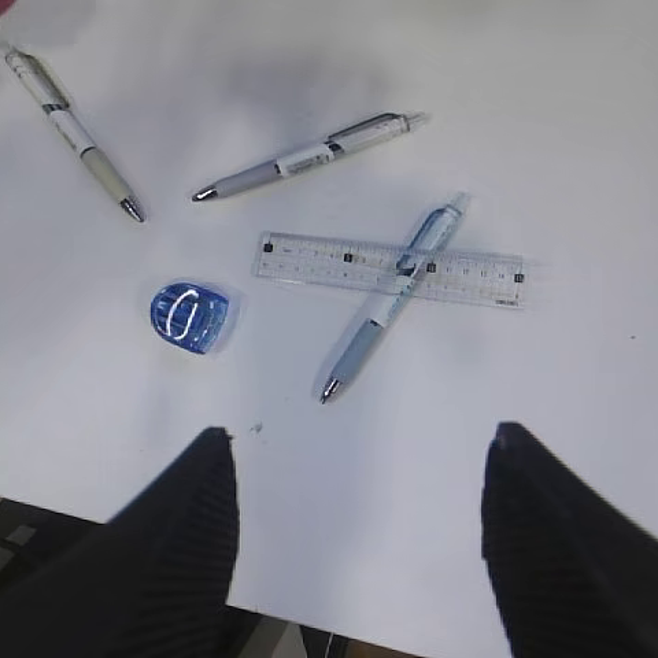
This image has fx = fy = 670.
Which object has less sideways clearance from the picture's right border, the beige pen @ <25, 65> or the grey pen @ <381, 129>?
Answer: the grey pen
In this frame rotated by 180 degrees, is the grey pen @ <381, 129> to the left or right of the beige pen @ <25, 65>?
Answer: left
